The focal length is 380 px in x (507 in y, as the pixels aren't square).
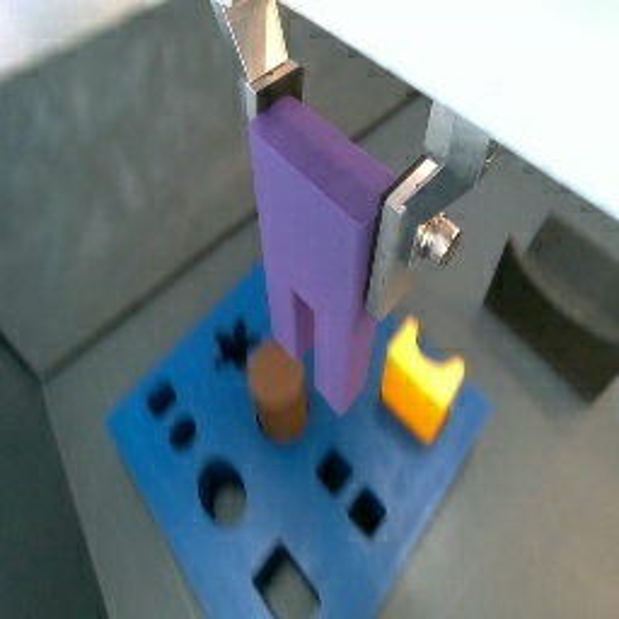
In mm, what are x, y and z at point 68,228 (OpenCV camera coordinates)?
(-246, -66, 396)

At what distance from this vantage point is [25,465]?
1.030 feet

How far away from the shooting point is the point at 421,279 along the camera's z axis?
0.427 meters

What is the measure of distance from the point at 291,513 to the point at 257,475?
34 millimetres

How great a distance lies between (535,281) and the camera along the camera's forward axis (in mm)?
344

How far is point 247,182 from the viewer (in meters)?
0.479

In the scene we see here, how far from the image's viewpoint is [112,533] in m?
0.325

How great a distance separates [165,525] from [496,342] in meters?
0.333

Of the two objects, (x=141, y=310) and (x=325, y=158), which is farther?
(x=141, y=310)

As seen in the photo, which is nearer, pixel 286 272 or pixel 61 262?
pixel 286 272

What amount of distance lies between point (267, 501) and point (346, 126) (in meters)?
0.403

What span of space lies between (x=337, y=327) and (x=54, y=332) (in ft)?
1.215

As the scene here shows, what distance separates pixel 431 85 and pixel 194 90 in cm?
42.6

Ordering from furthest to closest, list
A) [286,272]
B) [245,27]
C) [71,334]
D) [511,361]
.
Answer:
[71,334] → [511,361] → [286,272] → [245,27]

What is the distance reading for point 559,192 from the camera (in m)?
0.474

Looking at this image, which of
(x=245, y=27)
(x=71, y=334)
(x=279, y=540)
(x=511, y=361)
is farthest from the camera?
(x=71, y=334)

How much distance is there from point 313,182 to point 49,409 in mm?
384

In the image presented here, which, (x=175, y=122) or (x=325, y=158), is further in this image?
(x=175, y=122)

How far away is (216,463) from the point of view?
0.305 meters

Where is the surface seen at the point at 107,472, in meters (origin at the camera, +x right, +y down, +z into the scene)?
(-0.181, 0.112, 0.350)

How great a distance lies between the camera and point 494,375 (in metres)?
0.368

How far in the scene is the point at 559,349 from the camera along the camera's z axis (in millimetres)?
351

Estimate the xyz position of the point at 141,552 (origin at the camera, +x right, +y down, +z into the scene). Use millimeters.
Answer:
(-136, 152, 317)
